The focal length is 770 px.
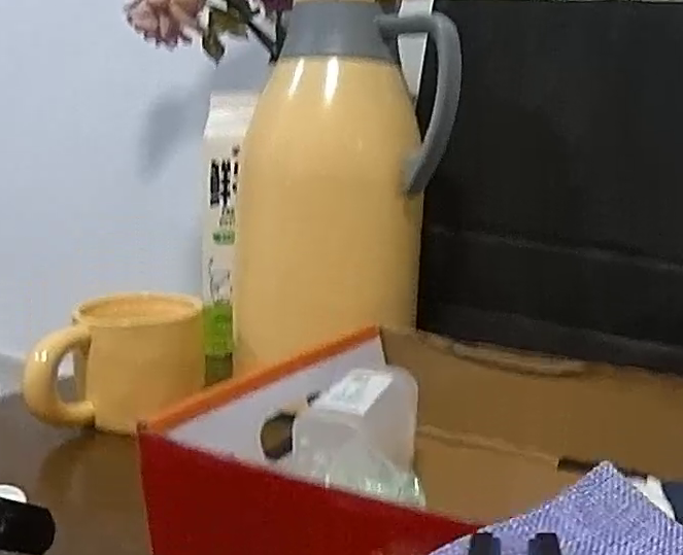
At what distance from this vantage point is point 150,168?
98.1 centimetres

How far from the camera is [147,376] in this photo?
1.640 ft

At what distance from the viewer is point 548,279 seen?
589 mm

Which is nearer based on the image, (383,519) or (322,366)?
(383,519)

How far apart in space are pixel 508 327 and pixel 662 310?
0.13 metres

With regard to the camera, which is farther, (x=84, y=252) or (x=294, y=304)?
(x=84, y=252)

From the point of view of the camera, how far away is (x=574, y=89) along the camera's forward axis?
568 millimetres

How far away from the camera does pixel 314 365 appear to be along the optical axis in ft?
1.45

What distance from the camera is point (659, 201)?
529 millimetres

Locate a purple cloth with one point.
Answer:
(614, 545)

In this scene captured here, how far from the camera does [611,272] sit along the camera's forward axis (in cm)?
55.7

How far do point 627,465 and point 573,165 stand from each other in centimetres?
24.6

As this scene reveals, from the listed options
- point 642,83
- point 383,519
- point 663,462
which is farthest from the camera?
point 642,83

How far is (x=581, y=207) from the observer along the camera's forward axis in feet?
1.87

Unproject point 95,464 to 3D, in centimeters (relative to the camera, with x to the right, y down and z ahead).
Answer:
(-15.8, 11.1, 45.4)

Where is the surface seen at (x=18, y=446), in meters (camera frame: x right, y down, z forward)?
(-0.223, 0.105, 0.477)

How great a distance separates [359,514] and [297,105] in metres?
0.34

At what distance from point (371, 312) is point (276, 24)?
1.032 ft
